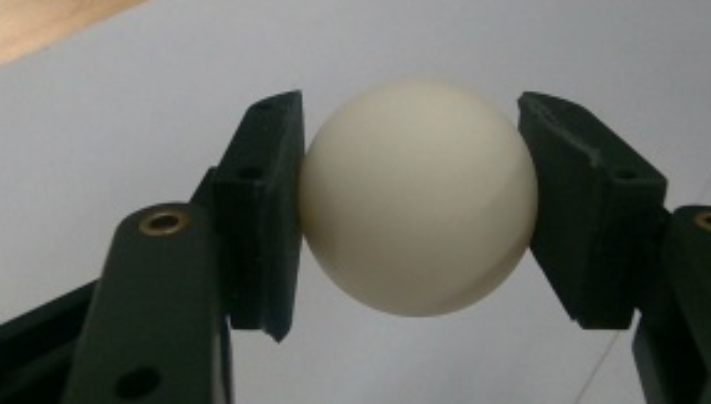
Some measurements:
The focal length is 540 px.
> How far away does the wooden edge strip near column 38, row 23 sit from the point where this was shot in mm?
329mm
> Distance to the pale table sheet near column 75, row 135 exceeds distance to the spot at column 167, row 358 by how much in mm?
196mm
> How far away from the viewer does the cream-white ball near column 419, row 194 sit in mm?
91mm
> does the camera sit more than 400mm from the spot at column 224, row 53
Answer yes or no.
no
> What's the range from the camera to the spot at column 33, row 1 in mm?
341mm
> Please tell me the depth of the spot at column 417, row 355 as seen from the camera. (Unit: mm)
203mm
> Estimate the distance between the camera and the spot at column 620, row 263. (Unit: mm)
83mm
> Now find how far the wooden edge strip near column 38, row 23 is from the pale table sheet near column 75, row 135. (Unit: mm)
127mm
